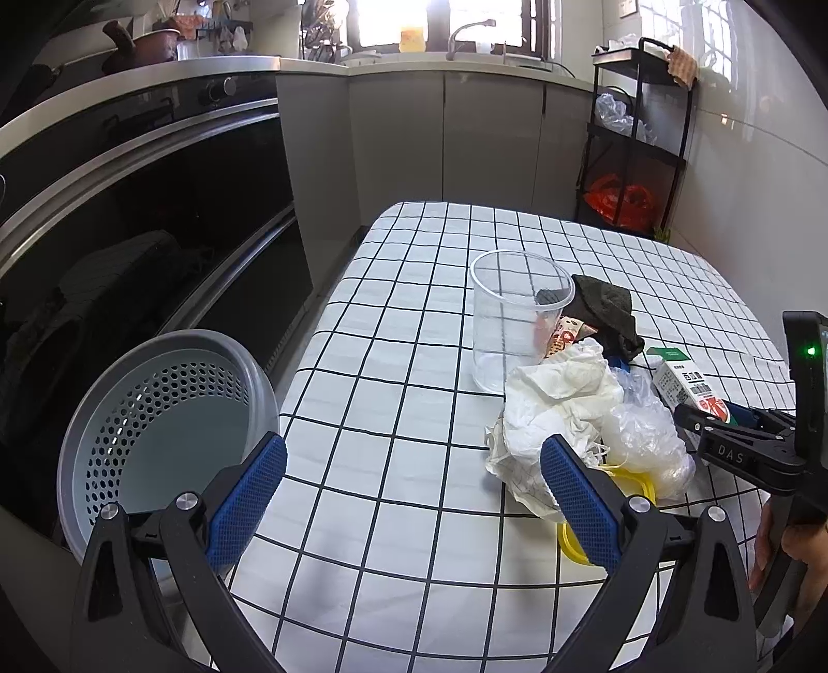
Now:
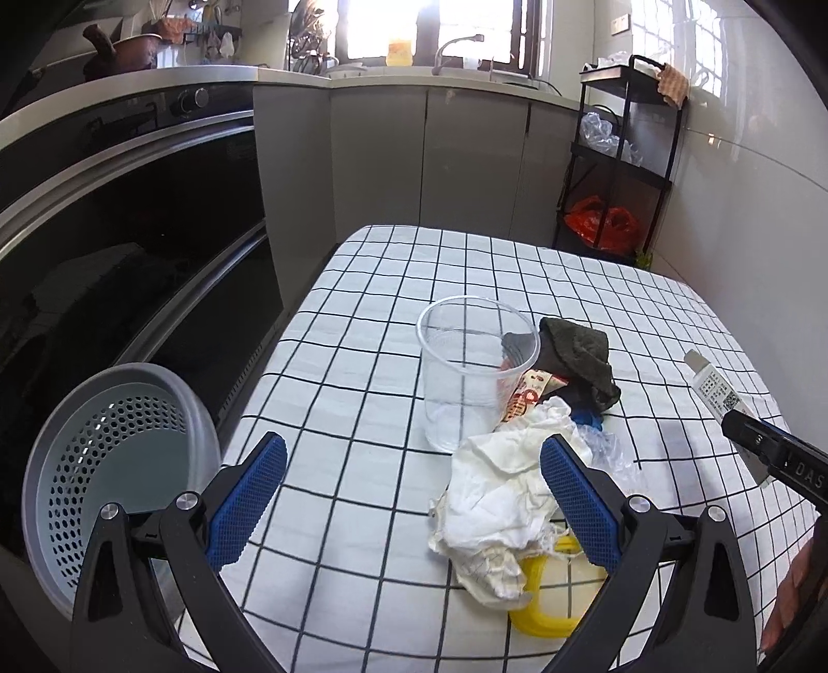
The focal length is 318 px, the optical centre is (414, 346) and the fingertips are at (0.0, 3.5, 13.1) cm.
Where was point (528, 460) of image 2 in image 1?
[570, 388]
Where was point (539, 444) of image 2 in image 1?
[578, 376]
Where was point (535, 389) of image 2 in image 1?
[571, 331]
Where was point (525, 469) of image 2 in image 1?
[568, 396]
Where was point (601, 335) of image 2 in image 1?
[624, 291]
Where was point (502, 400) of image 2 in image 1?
[541, 345]
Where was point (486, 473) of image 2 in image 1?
[535, 399]
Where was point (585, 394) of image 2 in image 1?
[612, 343]
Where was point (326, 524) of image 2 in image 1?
[386, 461]
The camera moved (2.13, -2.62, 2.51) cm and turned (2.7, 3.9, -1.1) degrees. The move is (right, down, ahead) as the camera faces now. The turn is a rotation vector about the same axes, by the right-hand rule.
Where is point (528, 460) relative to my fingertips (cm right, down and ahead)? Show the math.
Same point in image 1: (570, 388)
Lens distortion: too large to triangulate
Estimated depth ≈ 15.9 cm
Right of the camera ≈ 6.2 cm
Down from the camera ≈ 6.3 cm
From the fingertips = (right, down, depth) − fingertips = (6.2, 6.3, 15.9) − (0.0, 3.5, 13.1) = (6.2, 2.8, 2.8) cm
Between the fingers? no
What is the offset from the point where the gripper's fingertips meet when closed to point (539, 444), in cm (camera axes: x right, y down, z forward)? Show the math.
Same point in image 1: (578, 376)
Lens distortion: too large to triangulate
Estimated depth ≈ 16.3 cm
Right of the camera ≈ 7.0 cm
Down from the camera ≈ 5.5 cm
From the fingertips = (right, down, depth) − fingertips = (7.0, 5.5, 16.3) − (0.0, 3.5, 13.1) = (7.0, 2.0, 3.2) cm
Between the fingers? no
